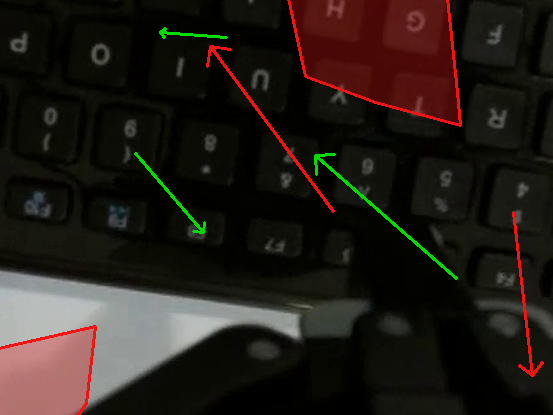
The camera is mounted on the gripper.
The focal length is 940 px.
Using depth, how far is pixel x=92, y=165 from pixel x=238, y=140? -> Roughly 35mm.
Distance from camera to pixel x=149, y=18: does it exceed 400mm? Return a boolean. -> False
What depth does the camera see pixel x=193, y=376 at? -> Roughly 114mm.
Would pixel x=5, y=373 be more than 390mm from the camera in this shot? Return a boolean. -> False
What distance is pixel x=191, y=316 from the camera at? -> Roughly 251mm.
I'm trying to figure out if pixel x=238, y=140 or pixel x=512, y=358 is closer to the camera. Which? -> Pixel x=512, y=358.
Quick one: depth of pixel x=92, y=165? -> Roughly 222mm.
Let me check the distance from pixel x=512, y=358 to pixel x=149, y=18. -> Roughly 129mm.
